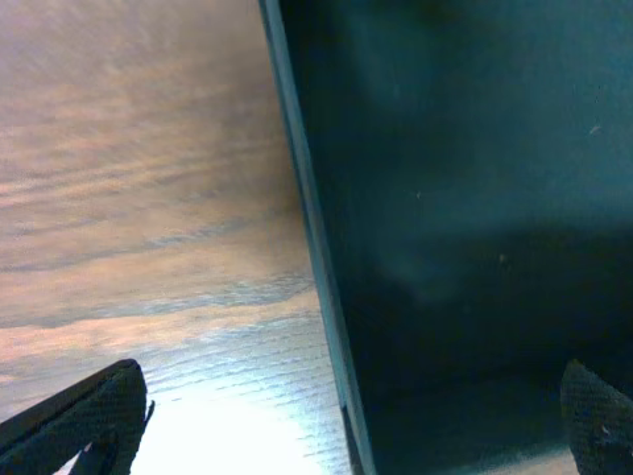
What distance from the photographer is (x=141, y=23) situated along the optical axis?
205mm

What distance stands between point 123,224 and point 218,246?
0.142 feet

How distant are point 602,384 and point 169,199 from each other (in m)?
0.177

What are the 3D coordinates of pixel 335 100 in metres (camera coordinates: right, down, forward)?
(0.009, -0.065, 0.203)

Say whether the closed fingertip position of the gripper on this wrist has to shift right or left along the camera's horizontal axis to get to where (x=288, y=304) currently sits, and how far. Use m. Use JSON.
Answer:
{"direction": "left", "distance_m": 0.019}

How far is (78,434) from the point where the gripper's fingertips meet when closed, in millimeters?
51

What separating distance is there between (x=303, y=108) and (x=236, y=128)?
3.3cm

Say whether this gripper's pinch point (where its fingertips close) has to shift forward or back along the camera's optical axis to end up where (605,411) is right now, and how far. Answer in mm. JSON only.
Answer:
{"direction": "back", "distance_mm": 19}

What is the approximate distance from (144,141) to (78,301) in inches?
3.02

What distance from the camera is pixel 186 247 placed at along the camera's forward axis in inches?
7.77

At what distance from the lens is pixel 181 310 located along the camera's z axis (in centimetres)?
19.5

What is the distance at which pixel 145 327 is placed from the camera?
7.67 inches

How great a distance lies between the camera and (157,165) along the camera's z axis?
20.0 centimetres

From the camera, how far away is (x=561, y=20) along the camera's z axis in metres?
0.206

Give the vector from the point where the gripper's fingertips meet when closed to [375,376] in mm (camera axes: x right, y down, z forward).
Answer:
(20, 29, 99)

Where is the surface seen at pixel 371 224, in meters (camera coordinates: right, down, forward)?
(0.026, -0.006, 0.199)

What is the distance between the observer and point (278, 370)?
19.3 cm

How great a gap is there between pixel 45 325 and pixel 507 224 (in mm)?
215

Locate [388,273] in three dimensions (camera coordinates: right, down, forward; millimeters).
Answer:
(34, 17, 197)

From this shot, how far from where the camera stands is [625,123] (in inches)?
7.98

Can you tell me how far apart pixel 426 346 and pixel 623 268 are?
105 millimetres

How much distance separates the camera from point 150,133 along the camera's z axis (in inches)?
7.92
